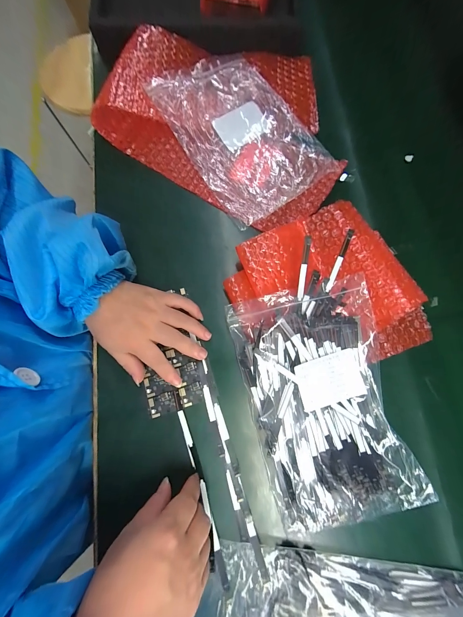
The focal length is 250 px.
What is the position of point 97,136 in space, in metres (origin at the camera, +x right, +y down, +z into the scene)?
(-0.181, -0.234, 0.349)

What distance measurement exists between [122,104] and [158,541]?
467 millimetres

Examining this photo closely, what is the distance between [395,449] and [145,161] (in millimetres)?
459

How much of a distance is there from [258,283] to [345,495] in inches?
9.04

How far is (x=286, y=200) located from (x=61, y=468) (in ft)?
1.21

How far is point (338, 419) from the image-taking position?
0.26 m

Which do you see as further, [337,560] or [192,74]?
[192,74]

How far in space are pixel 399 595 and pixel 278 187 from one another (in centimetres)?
44.6

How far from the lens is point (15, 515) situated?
159mm

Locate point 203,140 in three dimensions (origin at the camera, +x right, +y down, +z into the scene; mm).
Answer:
(-36, -225, 340)

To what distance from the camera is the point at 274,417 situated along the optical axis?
9.91 inches

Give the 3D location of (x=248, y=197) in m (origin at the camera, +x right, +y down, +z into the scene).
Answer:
(0.023, -0.143, 0.324)

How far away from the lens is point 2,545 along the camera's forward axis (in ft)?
0.48

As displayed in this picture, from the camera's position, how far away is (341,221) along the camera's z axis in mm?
281

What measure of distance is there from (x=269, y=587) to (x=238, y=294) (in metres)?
0.28

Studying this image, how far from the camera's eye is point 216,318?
0.30 metres

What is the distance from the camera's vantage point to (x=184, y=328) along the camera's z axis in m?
0.28

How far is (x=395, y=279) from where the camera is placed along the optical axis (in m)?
0.26

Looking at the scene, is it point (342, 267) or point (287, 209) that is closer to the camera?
point (342, 267)

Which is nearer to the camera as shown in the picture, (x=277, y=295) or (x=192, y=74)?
(x=277, y=295)

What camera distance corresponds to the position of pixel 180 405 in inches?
10.62
